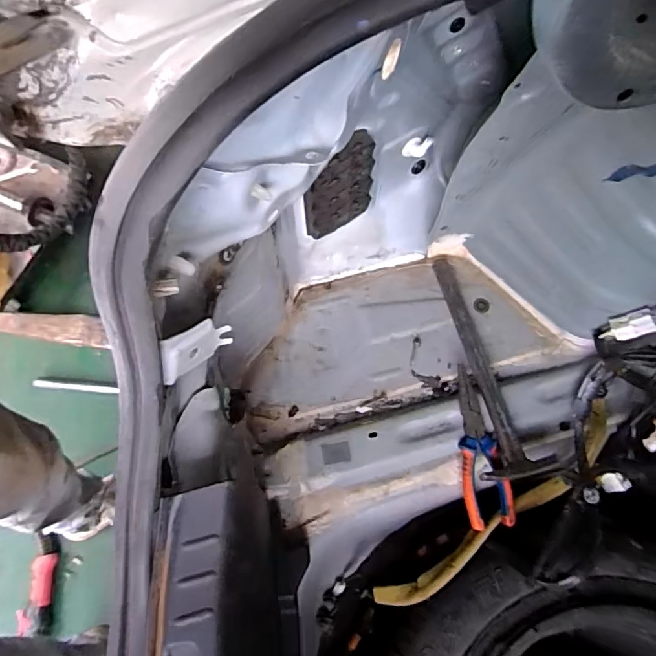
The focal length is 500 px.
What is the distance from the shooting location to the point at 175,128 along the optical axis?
20.2cm

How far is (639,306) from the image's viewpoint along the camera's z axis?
58.9 centimetres

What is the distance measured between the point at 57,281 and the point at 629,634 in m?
1.334

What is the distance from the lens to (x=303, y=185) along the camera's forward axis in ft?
1.211

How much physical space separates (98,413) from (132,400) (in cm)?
90.5

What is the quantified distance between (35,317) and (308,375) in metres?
0.860

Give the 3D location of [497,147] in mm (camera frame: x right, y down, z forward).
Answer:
(179, -191, 531)

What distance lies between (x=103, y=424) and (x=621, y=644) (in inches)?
40.50

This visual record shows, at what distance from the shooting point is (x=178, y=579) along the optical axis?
0.376m

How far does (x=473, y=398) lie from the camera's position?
676mm

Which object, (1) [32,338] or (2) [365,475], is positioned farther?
(1) [32,338]

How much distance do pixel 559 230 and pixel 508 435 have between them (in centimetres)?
25.6

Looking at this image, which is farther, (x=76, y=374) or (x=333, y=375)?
(x=76, y=374)

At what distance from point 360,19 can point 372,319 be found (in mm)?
550

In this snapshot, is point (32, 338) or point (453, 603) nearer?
point (453, 603)

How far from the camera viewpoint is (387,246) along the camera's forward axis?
2.461 ft

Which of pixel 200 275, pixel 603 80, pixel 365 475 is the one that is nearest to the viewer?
pixel 603 80

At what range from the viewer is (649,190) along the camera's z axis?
0.500 m

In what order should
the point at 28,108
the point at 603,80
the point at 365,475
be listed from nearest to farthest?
the point at 603,80, the point at 28,108, the point at 365,475

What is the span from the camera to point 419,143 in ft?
2.205

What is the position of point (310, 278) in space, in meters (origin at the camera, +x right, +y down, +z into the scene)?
(-0.025, -0.072, 0.736)

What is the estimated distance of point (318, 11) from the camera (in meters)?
0.186

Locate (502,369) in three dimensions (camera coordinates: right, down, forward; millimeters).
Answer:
(242, 58, 698)
